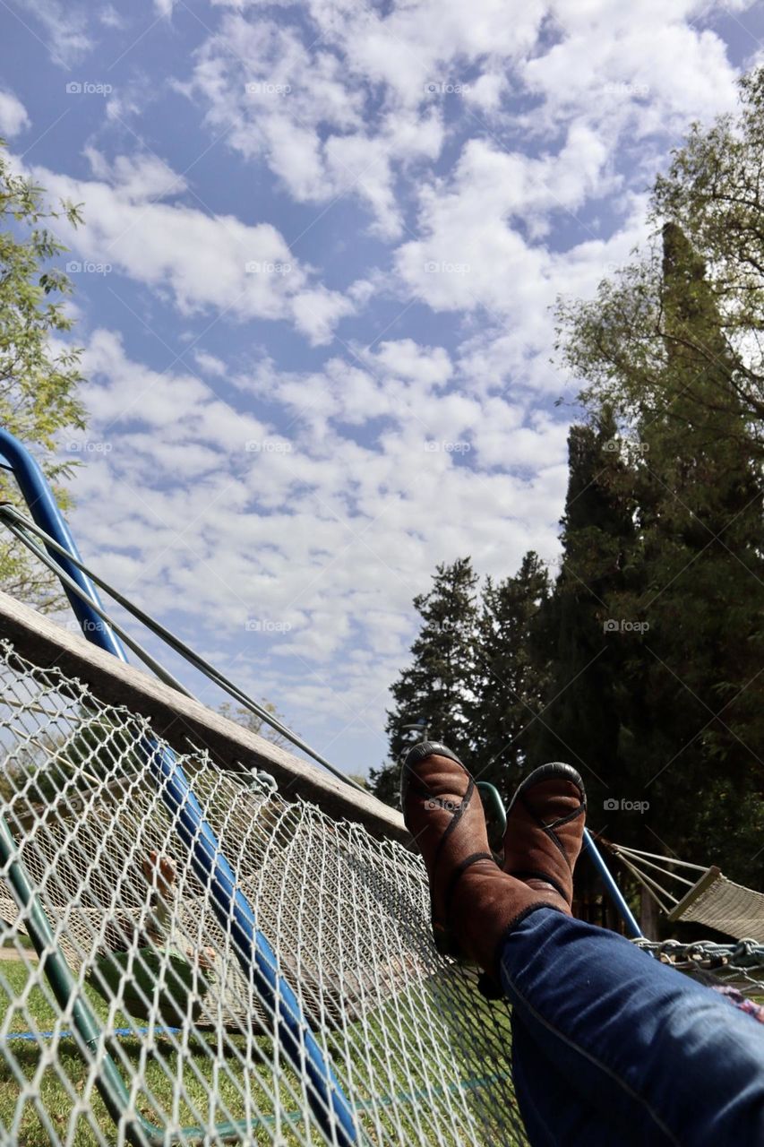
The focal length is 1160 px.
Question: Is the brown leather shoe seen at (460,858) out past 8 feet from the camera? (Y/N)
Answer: N

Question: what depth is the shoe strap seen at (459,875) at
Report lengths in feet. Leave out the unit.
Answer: 3.8

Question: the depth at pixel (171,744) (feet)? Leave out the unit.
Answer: 4.3

